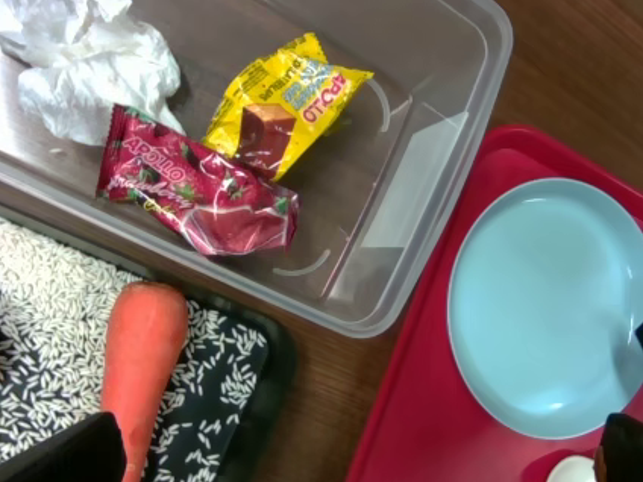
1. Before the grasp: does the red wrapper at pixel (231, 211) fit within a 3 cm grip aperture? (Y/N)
N
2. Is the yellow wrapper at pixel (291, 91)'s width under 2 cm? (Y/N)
N
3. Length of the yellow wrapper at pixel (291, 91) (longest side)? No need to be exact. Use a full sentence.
Physically, the yellow wrapper at pixel (291, 91) is about 8 cm in length.
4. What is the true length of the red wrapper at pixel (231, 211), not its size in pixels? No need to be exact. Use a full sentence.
Lengthwise, the red wrapper at pixel (231, 211) comes in at around 11 cm.
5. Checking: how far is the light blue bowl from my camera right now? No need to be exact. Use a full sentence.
From where the picture was taken, the light blue bowl is about 37 cm away.
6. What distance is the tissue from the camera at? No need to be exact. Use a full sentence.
By my estimate, the tissue is 25 cm from the camera.
